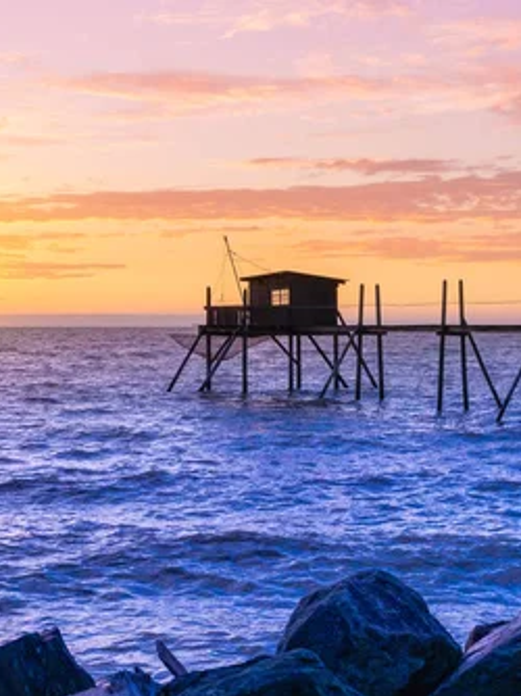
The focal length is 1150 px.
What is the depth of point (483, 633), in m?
9.547
